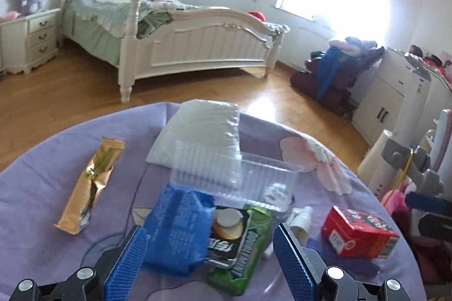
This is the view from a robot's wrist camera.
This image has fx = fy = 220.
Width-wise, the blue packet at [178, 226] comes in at 5 cm.
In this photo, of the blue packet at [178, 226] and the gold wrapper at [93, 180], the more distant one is the gold wrapper.
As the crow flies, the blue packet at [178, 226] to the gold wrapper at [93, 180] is 9 cm.
